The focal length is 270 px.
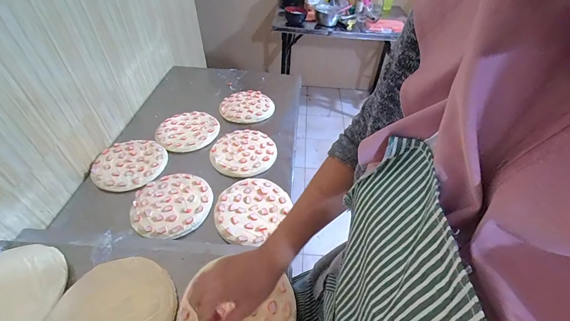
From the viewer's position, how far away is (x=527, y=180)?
13.3 centimetres

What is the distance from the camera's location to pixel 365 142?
0.711ft

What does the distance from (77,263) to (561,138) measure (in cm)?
69.4

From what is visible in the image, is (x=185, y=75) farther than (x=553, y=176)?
Yes

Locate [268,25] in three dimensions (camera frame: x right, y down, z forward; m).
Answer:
(-0.149, -1.229, 2.443)

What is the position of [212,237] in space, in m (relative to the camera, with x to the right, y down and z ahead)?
(-0.170, 0.180, 0.633)

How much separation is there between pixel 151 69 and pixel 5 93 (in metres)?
0.682

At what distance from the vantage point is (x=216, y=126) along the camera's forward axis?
92.1 cm

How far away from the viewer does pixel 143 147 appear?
84.2 cm

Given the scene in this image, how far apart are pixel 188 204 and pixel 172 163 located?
0.620 feet

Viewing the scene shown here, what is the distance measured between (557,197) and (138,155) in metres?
0.898

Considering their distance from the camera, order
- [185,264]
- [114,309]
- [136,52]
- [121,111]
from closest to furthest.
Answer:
1. [114,309]
2. [185,264]
3. [121,111]
4. [136,52]

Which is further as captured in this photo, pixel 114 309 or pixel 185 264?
pixel 185 264

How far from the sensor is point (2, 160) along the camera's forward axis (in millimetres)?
550

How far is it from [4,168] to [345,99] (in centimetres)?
230.4

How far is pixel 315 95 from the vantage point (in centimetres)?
243.9

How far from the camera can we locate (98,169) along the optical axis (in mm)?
757

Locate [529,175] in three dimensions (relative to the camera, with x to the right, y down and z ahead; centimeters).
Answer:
(12.1, 0.7, 13.3)

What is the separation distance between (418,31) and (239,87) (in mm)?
995

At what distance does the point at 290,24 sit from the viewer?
5.549ft

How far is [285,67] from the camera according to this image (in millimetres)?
1949

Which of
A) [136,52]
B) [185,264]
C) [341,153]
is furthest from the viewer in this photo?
[136,52]
